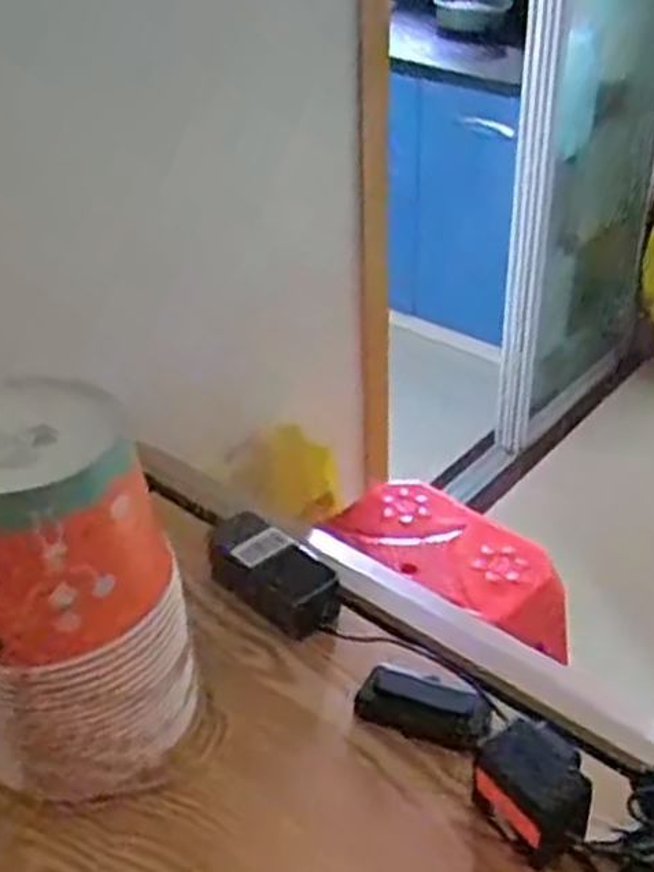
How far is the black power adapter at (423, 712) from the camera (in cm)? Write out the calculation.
Endpoints: (357, 691), (490, 729)
Physical span ≈ 10.8 cm
Span in pixels = √((490 - 357)² + (729 - 691)²) = 138 px
Focal length ≈ 980 px
Distance = focal length · physical span / span in pixels = 980 · 10.8 / 138 = 76.7 cm
